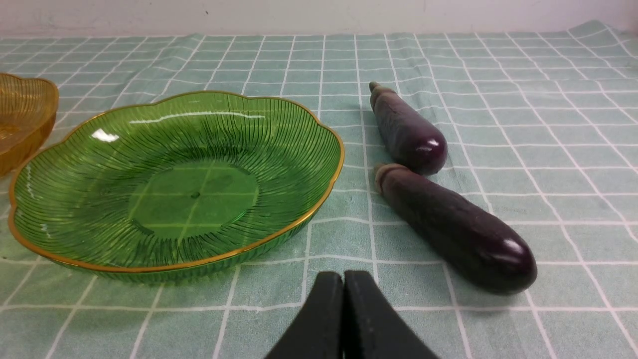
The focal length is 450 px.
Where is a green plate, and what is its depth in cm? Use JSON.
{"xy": [174, 185], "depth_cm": 40.3}
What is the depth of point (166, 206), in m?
0.38
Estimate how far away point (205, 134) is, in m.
0.46
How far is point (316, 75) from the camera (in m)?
0.61
